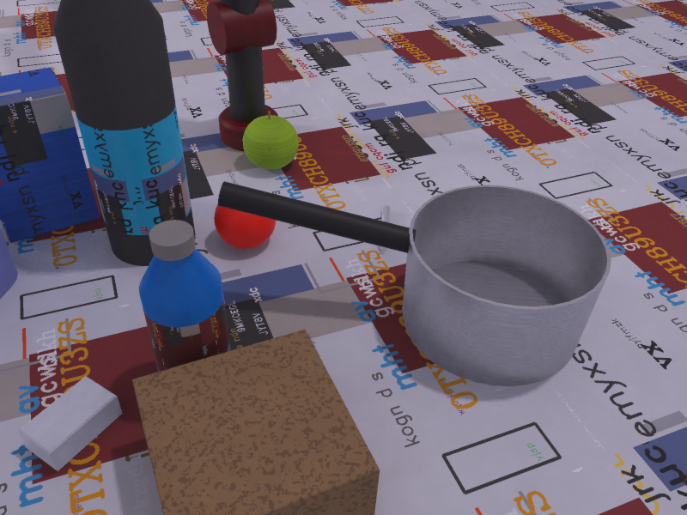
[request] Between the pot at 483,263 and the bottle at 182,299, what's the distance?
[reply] 33.8 cm.
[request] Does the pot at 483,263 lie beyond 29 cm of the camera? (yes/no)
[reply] Yes.
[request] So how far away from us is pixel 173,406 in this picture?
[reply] 43.1 cm.
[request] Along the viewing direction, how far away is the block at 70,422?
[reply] 47.2 cm.
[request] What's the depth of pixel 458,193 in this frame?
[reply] 60.4 cm.
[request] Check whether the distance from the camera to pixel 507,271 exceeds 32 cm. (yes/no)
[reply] Yes.
